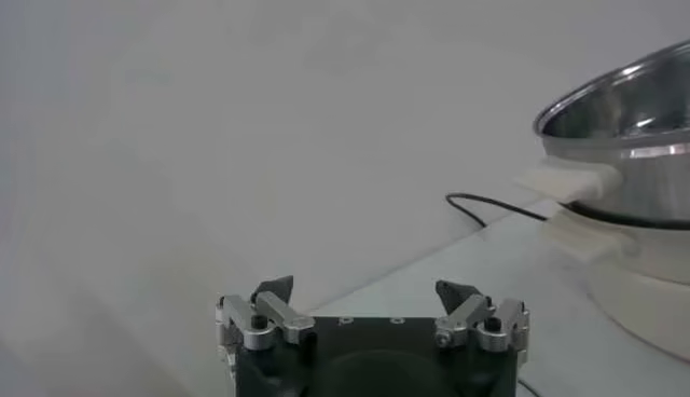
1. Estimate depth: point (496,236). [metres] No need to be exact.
0.63 metres.
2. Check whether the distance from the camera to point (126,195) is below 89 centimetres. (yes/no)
Yes.
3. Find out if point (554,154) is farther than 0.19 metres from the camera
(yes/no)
Yes.
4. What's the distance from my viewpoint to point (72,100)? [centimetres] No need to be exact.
51 centimetres.
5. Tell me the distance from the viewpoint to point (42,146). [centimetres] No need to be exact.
52 centimetres.
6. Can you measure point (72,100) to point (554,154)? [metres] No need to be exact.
0.63 metres.
